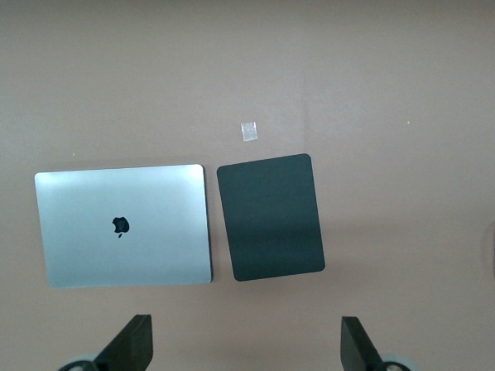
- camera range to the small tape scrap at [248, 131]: 545 millimeters
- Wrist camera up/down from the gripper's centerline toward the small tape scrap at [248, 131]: Up
